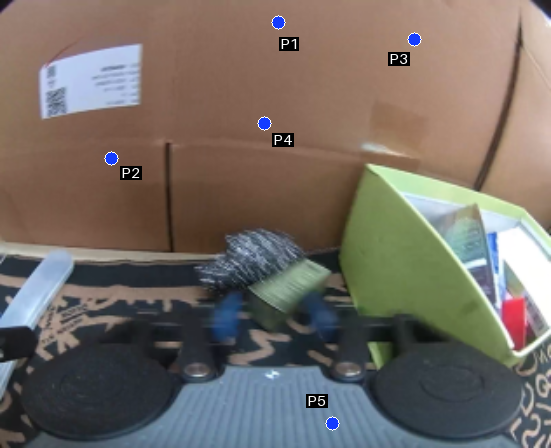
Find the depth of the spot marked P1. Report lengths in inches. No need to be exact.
Roughly 4 inches from the viewpoint.
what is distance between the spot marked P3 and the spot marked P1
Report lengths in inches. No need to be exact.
Roughly 4 inches in a straight line.
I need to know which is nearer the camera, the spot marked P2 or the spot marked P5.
The spot marked P5, by the look of it.
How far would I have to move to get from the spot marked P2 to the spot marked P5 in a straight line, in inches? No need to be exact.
Roughly 7 inches in a straight line.
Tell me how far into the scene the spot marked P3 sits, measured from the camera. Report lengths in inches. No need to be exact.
4 inches, roughly.
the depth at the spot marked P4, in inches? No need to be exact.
Depth: 6 inches.
